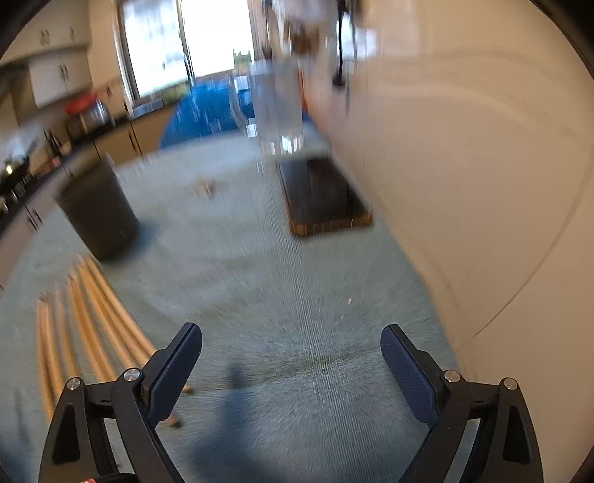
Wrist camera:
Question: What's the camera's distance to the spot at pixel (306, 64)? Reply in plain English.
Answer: The spot at pixel (306, 64) is at a depth of 86.5 cm.

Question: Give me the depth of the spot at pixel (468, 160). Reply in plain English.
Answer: Along the camera's viewing axis, the spot at pixel (468, 160) is 20.4 cm out.

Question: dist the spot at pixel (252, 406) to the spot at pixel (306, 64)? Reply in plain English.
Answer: Measured point to point, the spot at pixel (252, 406) and the spot at pixel (306, 64) are 119.1 cm apart.

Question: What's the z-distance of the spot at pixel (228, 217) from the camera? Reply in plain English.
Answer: The image puts the spot at pixel (228, 217) at a depth of 25.1 cm.

